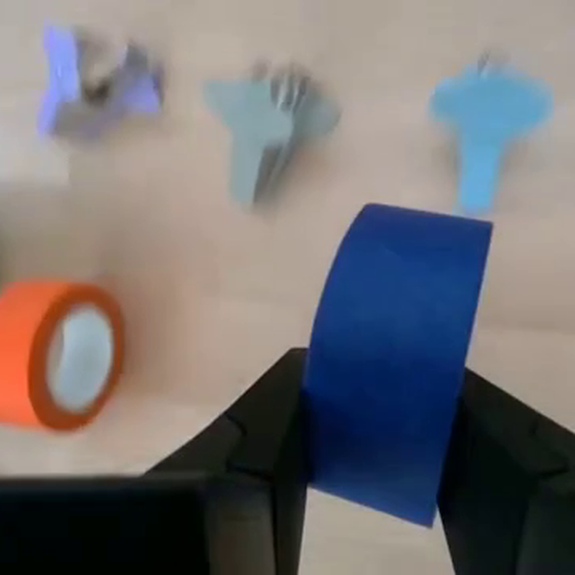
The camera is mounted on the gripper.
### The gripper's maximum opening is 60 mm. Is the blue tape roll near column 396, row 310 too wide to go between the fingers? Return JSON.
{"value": false}

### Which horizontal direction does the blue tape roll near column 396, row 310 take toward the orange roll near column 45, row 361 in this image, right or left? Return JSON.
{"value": "left"}

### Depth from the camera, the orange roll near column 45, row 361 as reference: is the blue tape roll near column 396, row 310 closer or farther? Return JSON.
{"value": "closer"}

